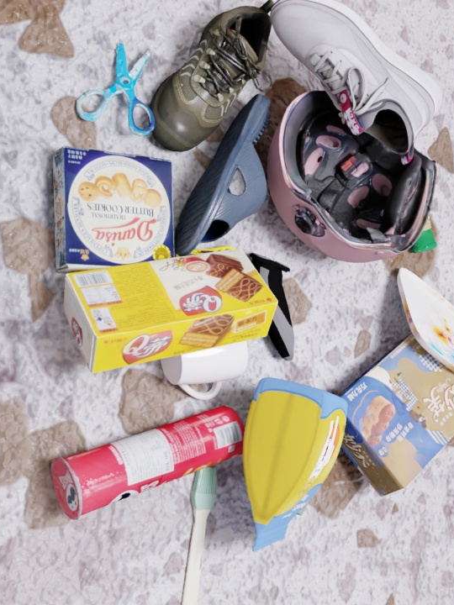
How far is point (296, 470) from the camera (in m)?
0.94
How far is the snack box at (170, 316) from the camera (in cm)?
91.6
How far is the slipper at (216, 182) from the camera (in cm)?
101.3
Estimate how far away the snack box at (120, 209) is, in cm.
93.8
